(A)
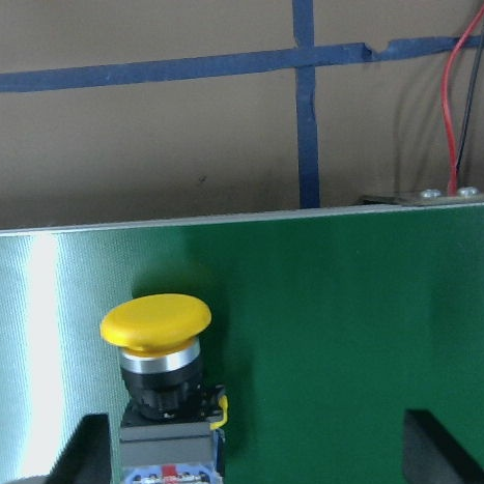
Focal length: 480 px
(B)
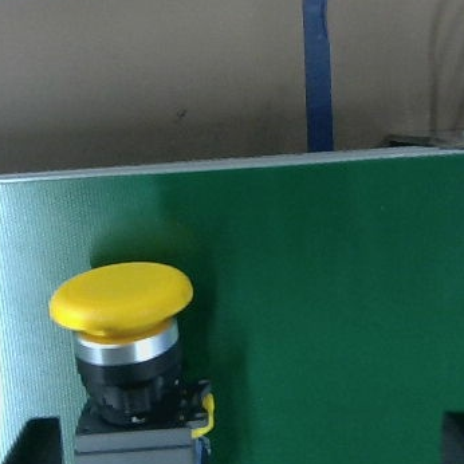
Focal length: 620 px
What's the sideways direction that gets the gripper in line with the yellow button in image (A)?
left
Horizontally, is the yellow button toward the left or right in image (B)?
left
